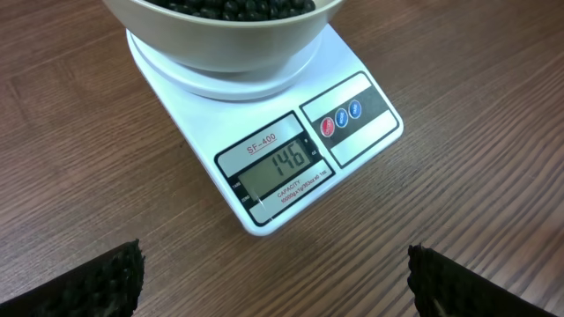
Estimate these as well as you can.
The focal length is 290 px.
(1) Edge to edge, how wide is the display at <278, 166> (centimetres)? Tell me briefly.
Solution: The breadth of the display at <278, 166> is about 2.1 cm.
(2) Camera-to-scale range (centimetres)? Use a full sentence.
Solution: The distance between the lens and the scale is 20.5 cm.
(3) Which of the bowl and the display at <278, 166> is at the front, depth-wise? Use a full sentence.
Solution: Of the display at <278, 166> and the bowl, the one nearer the lens is the bowl.
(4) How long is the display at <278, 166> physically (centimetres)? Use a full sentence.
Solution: The overall length of the display at <278, 166> works out to 4.9 cm.
